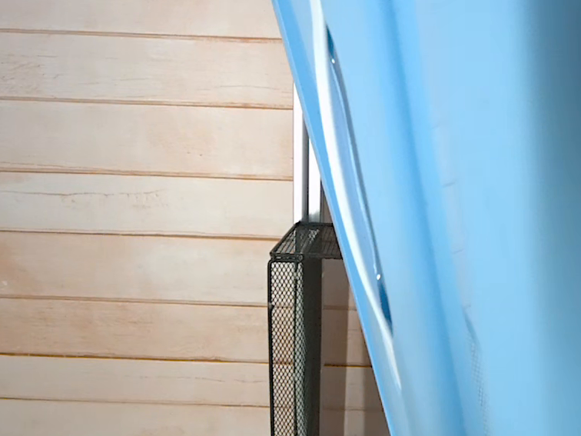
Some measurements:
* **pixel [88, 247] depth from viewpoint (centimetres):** 66.1
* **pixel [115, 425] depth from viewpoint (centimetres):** 69.1
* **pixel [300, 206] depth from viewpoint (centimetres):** 56.2
